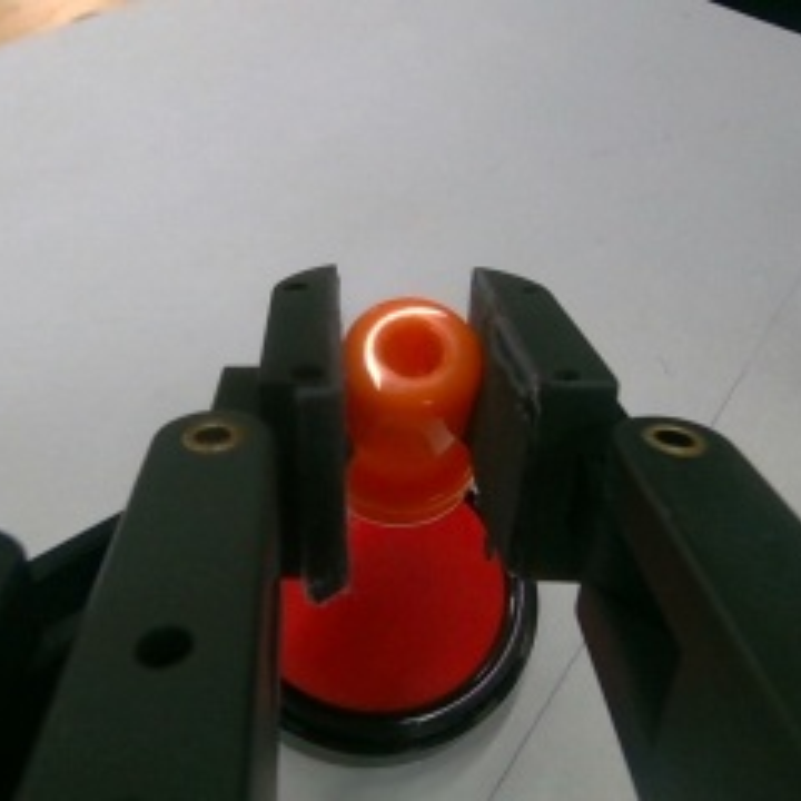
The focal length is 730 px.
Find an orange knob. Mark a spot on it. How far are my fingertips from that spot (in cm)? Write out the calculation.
Where the fingertips would meet: pixel (385, 369), depth ≈ 10.8 cm
Orange knob: pixel (408, 342), depth ≈ 9.8 cm
Ahead = object depth − fingertip depth = 9.8 − 10.8 = -1.0 cm
Right of the fingertips ≈ 0.3 cm
Down from the fingertips ≈ -0.3 cm
Distance = √(ahead² + right² + down²) = √((-1.0)² + 0.3² + (-0.3)²) = 1.1 cm
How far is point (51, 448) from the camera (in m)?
0.169
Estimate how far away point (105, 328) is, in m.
0.195
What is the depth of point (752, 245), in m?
0.253
